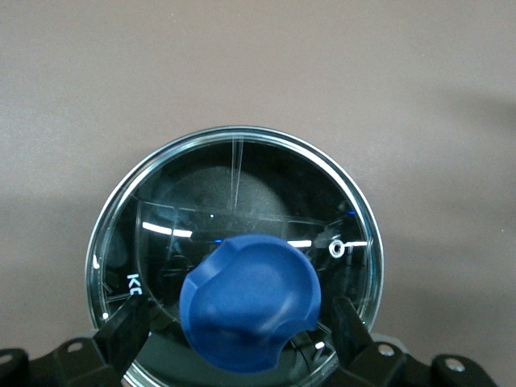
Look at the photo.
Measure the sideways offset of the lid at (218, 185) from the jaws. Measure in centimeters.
Left 2.1 cm.

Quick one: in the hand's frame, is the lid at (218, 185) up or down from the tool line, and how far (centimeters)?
Up 6.5 cm.

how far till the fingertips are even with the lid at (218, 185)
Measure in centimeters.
Approx. 7.4 cm.

